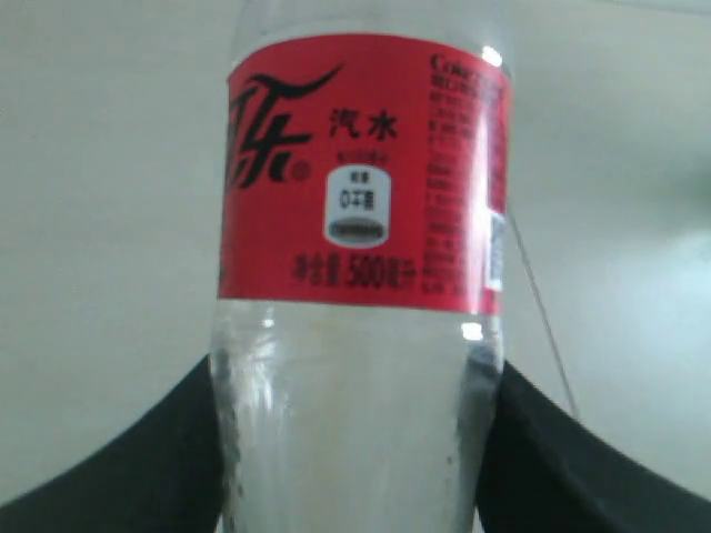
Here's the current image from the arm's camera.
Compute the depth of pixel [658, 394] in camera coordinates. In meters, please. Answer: 0.484 meters
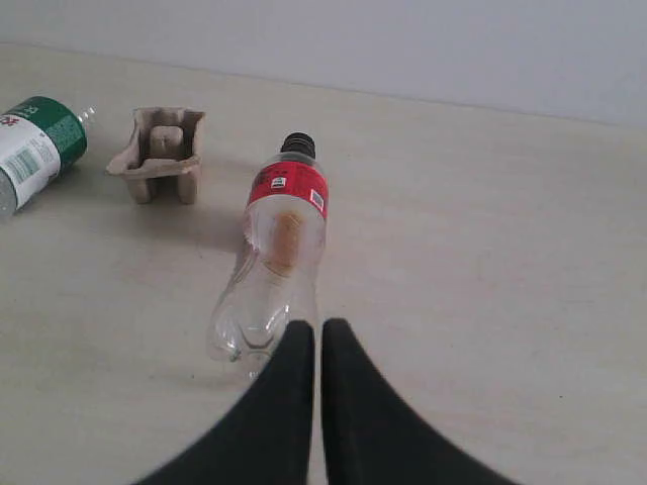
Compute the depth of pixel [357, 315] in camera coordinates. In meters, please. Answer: 0.345 meters
